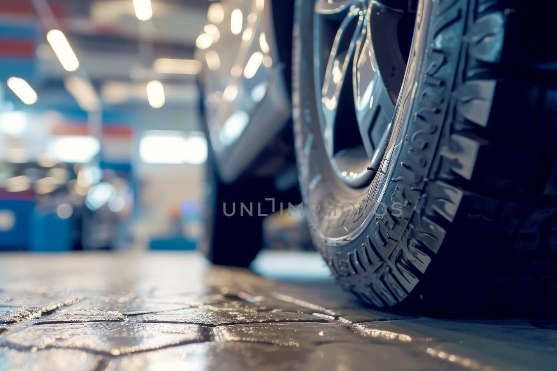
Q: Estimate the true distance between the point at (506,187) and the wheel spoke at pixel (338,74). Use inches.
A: 10in.
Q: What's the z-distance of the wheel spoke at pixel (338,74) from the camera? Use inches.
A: 32in.
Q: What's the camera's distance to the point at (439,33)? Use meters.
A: 0.74m.
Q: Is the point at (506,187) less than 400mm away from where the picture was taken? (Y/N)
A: N.
